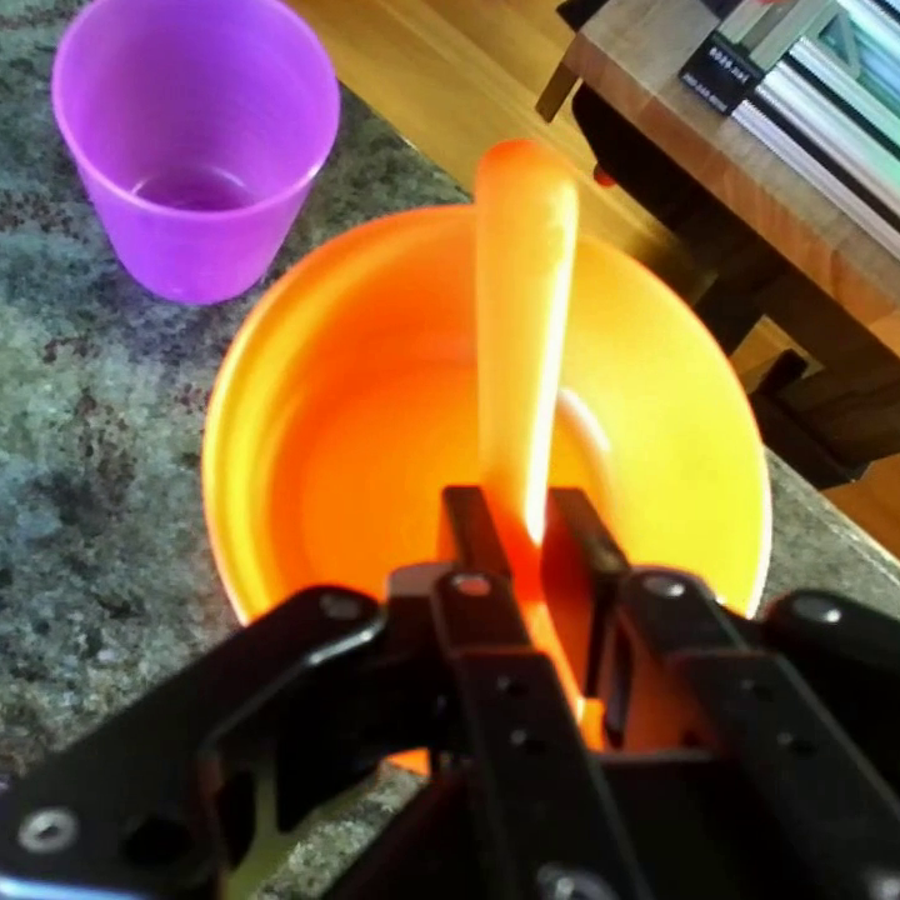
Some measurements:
1. To find the black block @ (719, 73) in a copy of this photo flipped top-to-bottom, should you look on the right or left?
right
2. Suppose someone pokes the black block @ (719, 73) so it slides right in the picture; does it go away from the centre or toward the centre of the frame?
away from the centre
